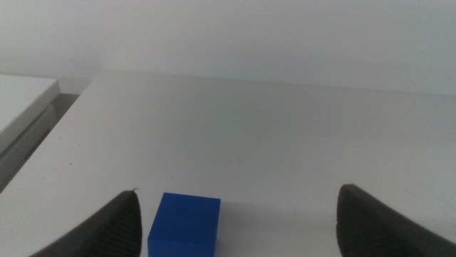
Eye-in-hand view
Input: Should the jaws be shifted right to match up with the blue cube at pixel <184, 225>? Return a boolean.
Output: false
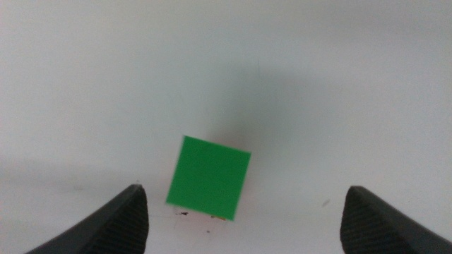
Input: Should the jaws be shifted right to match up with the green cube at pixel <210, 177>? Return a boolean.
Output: false
